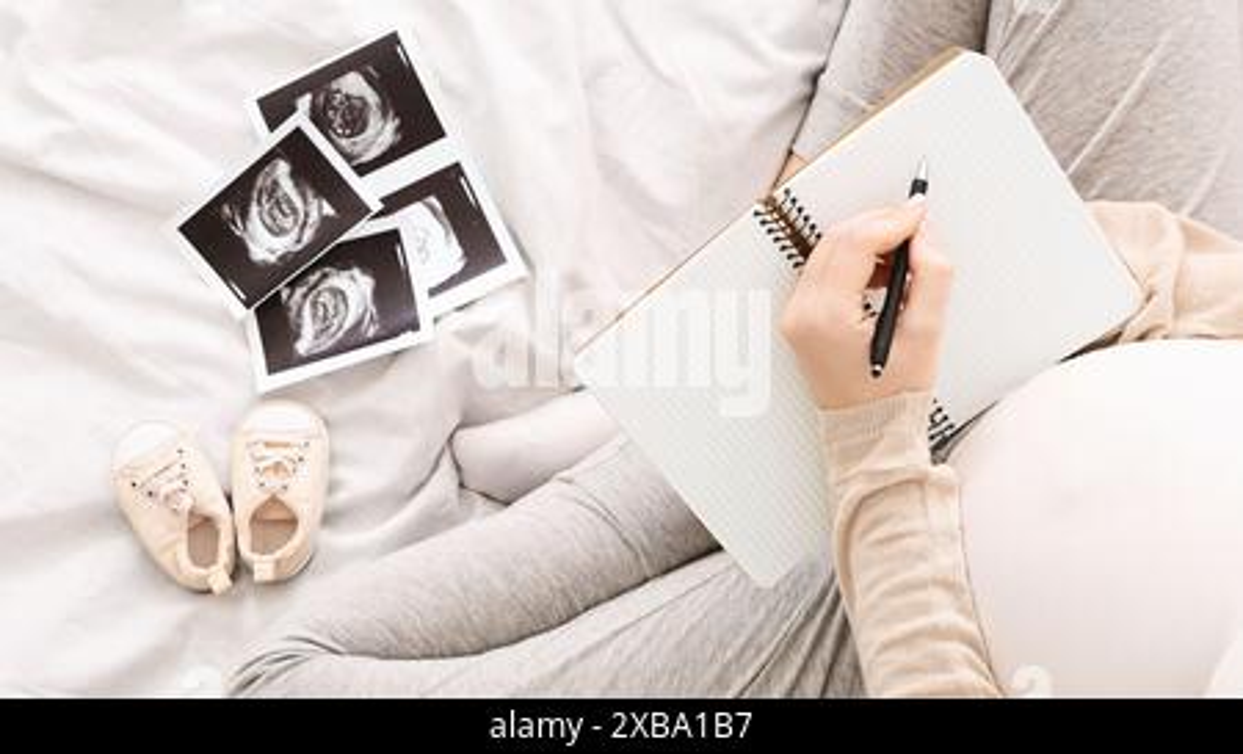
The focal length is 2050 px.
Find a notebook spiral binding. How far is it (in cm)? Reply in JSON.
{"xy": [799, 249], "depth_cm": 119.2}
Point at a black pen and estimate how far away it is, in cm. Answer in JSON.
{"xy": [896, 288], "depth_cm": 115.8}
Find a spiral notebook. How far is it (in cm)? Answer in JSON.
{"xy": [744, 280], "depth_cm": 119.9}
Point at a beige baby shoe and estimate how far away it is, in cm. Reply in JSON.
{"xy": [280, 487], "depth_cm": 146.7}
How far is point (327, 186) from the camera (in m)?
1.572
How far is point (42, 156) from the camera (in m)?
1.510
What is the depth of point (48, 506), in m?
1.443
